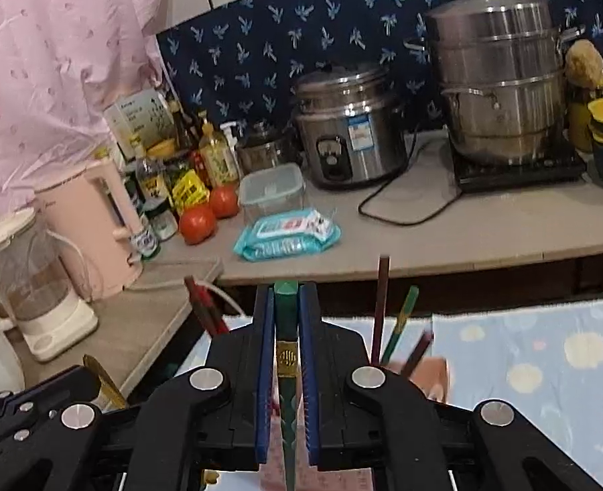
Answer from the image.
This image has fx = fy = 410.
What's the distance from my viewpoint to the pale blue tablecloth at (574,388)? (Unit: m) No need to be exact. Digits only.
0.38
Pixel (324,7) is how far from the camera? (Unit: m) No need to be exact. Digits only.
0.99
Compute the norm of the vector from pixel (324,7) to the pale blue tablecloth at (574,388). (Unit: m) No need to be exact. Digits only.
1.04
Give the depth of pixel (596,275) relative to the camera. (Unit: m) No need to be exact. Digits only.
0.69
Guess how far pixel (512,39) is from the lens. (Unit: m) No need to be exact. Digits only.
0.60
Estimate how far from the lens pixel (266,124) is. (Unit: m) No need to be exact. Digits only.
1.17
